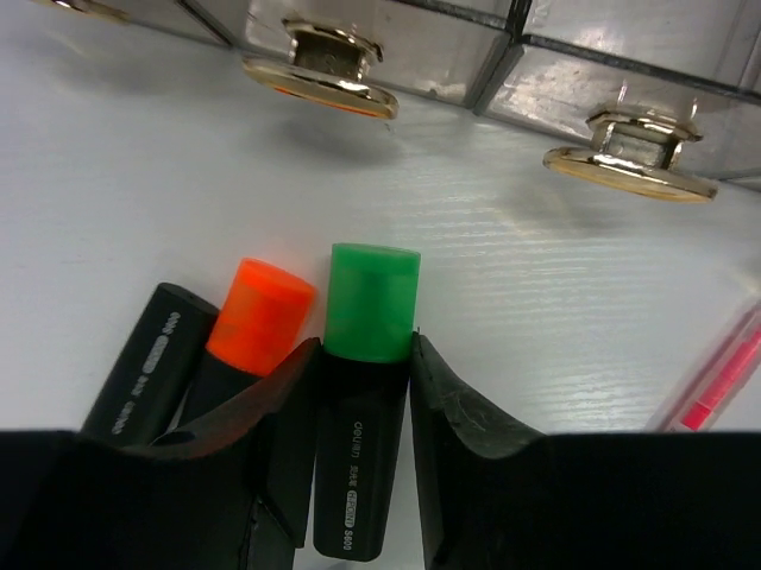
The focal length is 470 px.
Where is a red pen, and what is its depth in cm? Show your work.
Position in the image: (733, 362)
Endpoints: (705, 363), (738, 390)
Span in pixels = sqrt((738 - 705)^2 + (390 - 363)^2) = 43 px
True span ≈ 1.3 cm
Distance from the camera = focal length * true span / span in pixels = 470 * 1.3 / 43 = 14.2 cm
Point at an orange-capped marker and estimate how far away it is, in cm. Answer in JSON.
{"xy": [268, 303], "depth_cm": 14.9}
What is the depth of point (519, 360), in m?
0.160
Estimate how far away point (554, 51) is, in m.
0.086
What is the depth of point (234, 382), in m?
0.152
